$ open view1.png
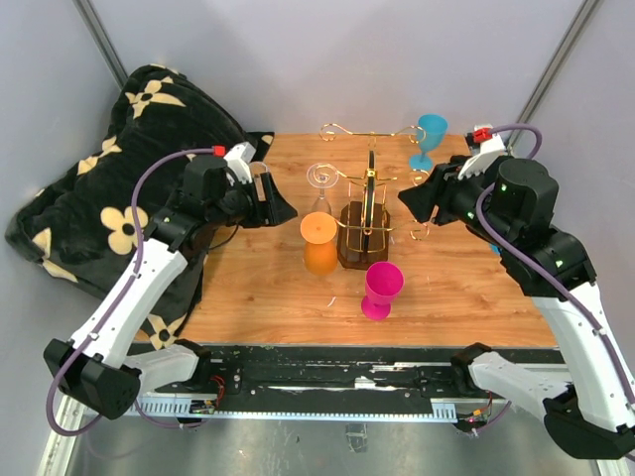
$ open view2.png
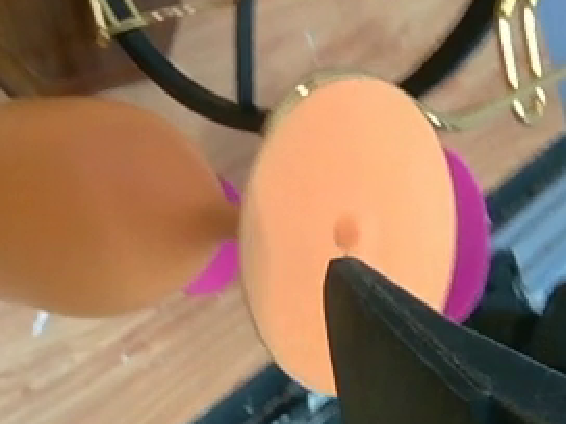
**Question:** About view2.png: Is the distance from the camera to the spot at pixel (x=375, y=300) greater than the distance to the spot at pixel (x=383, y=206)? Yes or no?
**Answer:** No.

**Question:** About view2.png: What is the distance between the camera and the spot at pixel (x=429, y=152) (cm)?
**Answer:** About 21.5 cm.

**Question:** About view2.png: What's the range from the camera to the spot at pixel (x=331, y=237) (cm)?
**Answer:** About 19.5 cm.

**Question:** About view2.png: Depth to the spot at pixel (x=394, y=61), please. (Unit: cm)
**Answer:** About 62.7 cm.

